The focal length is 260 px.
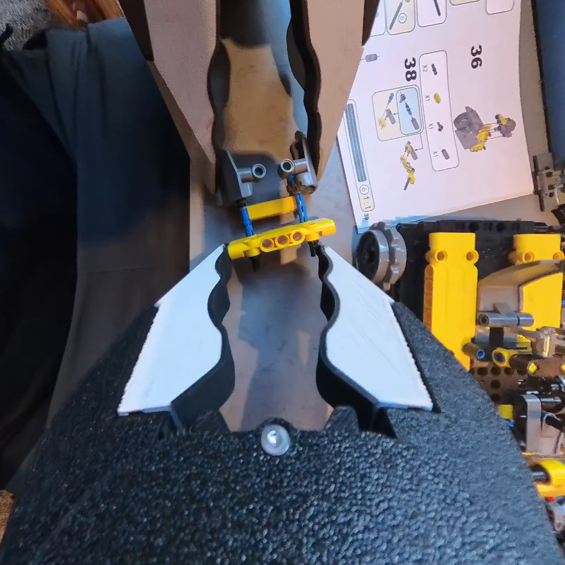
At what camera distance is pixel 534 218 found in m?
0.180

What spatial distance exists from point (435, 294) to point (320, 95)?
113 millimetres

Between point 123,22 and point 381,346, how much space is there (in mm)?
348

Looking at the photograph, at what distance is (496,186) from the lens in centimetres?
17.5

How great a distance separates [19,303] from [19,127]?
5.67 inches

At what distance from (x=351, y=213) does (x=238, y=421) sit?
15.4 centimetres

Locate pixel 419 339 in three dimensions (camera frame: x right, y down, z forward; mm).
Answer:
(42, 17, 81)

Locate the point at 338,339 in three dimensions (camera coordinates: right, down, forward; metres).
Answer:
(0.017, 0.017, 0.081)

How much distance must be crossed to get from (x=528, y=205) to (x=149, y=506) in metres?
0.251

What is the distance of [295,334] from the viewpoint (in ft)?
0.559

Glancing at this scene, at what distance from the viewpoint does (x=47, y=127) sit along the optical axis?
8.93 inches

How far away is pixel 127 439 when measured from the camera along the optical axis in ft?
0.182

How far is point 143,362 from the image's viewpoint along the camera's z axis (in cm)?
7.2

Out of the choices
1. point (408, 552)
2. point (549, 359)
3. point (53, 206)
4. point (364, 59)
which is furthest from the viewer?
point (53, 206)

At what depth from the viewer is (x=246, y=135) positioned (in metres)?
0.157

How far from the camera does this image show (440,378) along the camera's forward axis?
7.0 centimetres

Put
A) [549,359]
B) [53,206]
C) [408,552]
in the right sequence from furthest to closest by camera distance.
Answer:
[53,206] > [549,359] > [408,552]

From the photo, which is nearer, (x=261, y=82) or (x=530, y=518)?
(x=530, y=518)

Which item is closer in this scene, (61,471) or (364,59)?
(61,471)

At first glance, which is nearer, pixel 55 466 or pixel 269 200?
pixel 55 466

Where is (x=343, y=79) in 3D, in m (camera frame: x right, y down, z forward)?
(0.028, -0.094, 0.117)

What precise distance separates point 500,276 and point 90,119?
0.326 m

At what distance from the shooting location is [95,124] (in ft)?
0.733
